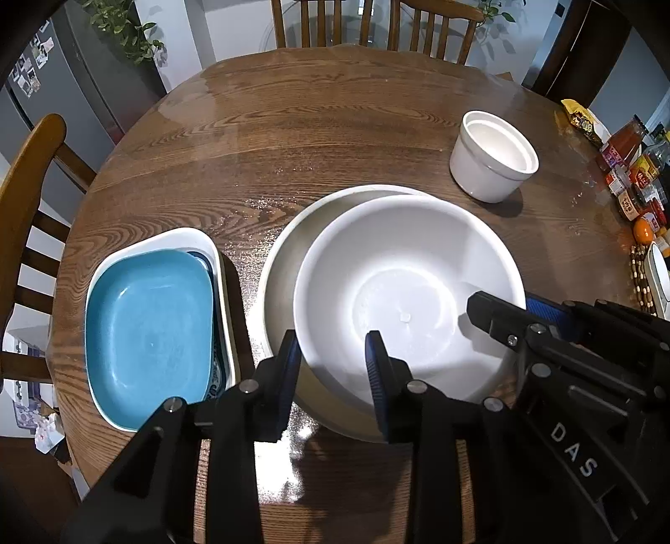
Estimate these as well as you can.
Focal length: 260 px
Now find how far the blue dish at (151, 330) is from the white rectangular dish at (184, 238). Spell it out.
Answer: seven centimetres
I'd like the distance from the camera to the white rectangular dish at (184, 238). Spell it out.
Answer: seventeen centimetres
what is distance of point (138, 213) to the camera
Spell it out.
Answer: twenty centimetres
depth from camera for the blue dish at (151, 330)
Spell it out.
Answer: fifteen centimetres
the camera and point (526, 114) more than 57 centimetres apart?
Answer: no
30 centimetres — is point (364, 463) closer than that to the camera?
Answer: yes
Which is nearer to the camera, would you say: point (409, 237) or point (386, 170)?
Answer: point (409, 237)
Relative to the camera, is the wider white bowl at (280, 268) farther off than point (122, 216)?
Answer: no
